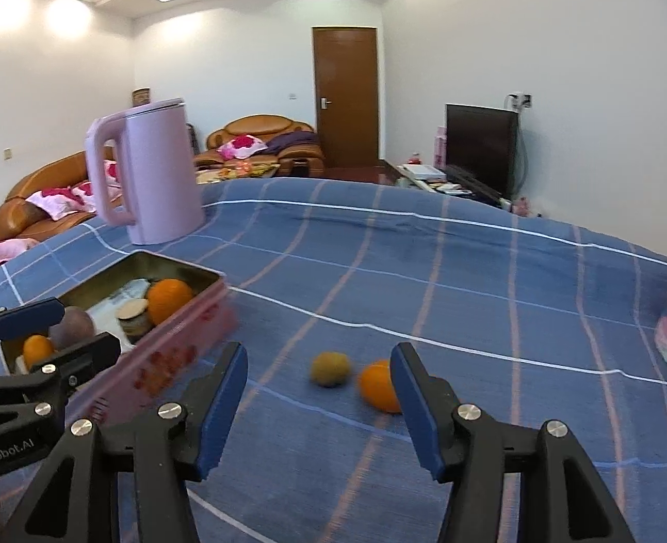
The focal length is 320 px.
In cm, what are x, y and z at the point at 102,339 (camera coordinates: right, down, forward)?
(-11.2, 3.4, 12.3)

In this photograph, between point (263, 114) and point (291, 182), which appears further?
point (263, 114)

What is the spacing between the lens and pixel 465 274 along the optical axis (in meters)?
0.324

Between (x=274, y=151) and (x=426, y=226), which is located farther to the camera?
(x=274, y=151)

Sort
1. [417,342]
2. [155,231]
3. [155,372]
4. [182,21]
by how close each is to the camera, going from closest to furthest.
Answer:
[155,372], [417,342], [155,231], [182,21]

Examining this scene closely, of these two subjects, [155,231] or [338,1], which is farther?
[338,1]

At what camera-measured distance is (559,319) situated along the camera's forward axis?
0.838 ft

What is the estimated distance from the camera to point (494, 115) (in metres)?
1.323

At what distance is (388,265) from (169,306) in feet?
0.747

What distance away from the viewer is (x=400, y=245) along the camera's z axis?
1.184ft

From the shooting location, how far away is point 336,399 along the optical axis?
19.9cm

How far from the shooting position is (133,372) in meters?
0.169

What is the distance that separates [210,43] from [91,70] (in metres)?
1.640

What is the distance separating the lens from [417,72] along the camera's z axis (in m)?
2.561

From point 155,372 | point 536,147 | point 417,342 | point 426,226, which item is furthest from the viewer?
point 536,147

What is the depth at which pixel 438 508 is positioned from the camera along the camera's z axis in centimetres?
12.7

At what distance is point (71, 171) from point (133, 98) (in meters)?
2.031

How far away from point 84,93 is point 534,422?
4120 mm

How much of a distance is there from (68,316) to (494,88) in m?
2.064

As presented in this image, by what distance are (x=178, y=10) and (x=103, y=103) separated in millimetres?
1728

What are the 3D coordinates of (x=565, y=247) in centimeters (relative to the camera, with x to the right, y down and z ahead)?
(26.6, -2.6, 29.1)

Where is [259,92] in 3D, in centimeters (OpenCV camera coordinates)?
(-94.7, -235.2, 362.1)

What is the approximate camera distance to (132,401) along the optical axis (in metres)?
0.169
